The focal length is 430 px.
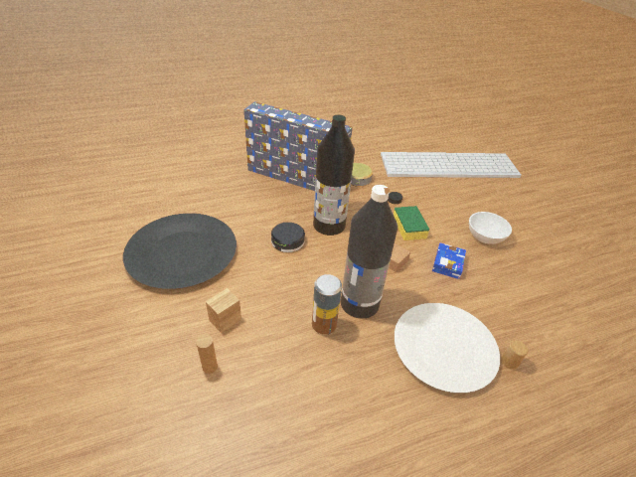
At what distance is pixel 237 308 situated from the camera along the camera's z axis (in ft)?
2.864

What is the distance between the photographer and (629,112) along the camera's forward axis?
1.794 meters

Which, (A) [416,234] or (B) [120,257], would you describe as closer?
(B) [120,257]

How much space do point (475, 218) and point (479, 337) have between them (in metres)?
0.385

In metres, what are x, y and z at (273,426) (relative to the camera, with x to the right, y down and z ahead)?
(-0.077, 0.328, 0.741)

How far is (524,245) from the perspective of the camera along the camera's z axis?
1129mm

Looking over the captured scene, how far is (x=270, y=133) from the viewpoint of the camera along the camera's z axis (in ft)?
3.940

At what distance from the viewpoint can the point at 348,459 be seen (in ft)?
2.321

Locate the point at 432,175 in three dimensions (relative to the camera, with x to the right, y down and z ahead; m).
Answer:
(0.362, -0.199, 1.344)

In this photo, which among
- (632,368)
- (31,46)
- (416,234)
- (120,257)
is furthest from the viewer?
(31,46)

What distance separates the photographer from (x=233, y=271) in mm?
1006

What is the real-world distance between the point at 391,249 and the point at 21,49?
6.890 ft

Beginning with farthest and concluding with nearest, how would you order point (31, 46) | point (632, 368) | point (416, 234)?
1. point (31, 46)
2. point (416, 234)
3. point (632, 368)

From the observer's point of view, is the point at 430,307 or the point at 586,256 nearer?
the point at 430,307

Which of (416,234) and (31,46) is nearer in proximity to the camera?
(416,234)

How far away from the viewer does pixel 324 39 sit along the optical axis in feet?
7.527

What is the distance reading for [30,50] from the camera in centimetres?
196.2

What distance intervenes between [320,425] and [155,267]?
1.731 ft

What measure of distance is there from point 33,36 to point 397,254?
2.179 metres

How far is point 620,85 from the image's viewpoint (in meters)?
2.015

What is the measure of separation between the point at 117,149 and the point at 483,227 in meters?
1.148

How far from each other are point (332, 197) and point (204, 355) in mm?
476

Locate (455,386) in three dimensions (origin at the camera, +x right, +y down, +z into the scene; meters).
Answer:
(0.259, 0.278, 0.803)
